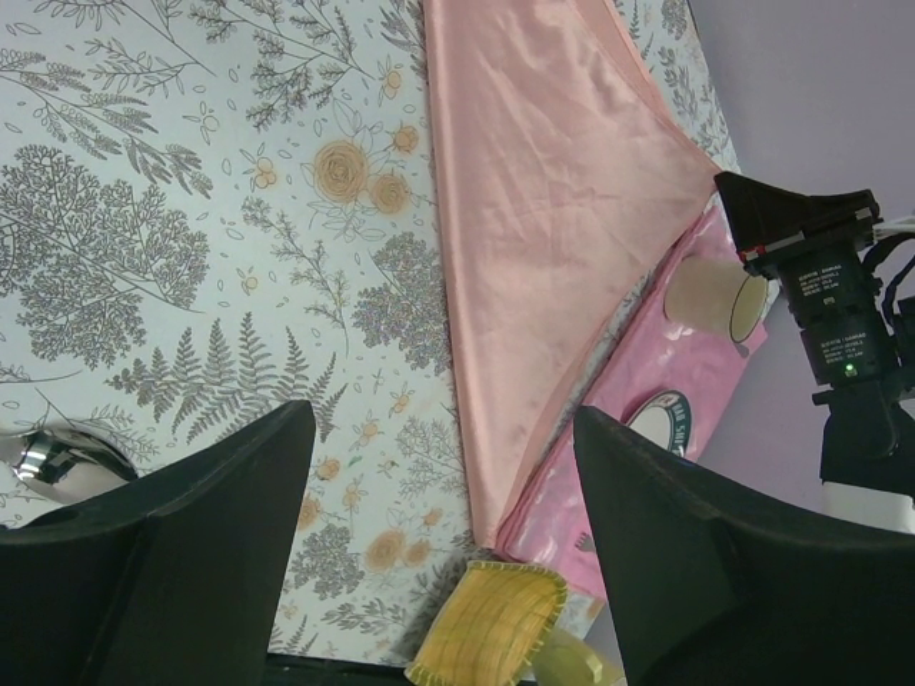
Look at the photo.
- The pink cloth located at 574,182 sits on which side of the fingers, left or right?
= right
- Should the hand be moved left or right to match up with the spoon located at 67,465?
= left
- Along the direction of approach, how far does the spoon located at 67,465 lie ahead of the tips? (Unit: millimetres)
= 58
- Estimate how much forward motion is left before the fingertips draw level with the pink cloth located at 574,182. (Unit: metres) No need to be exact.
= 0.36
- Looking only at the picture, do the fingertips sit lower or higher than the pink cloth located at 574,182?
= lower
